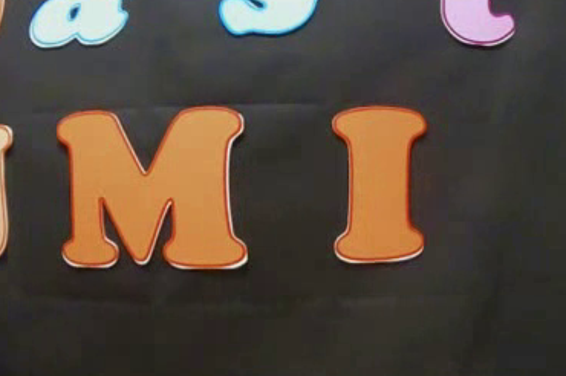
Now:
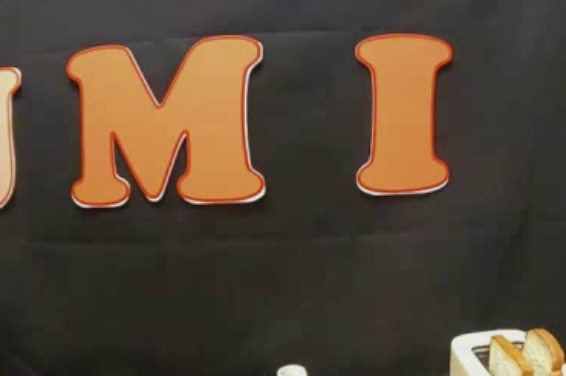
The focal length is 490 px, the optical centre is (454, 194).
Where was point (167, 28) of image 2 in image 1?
[152, 95]
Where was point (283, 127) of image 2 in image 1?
[264, 197]
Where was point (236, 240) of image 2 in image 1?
[220, 302]
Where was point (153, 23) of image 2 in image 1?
[139, 90]
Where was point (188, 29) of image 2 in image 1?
[172, 98]
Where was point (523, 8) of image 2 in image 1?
[496, 76]
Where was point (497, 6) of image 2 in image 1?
[471, 76]
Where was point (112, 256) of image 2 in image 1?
[101, 311]
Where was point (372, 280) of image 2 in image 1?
[351, 341]
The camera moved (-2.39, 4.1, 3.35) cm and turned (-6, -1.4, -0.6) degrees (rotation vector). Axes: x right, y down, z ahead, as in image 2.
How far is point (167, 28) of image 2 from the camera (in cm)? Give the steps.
Same point in image 1: (152, 95)
Lens distortion: too large to triangulate
Depth by eye ≈ 68.6 cm
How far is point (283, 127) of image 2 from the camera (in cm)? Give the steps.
Same point in image 1: (264, 197)
Lens distortion: too large to triangulate
Depth by eye ≈ 75.1 cm
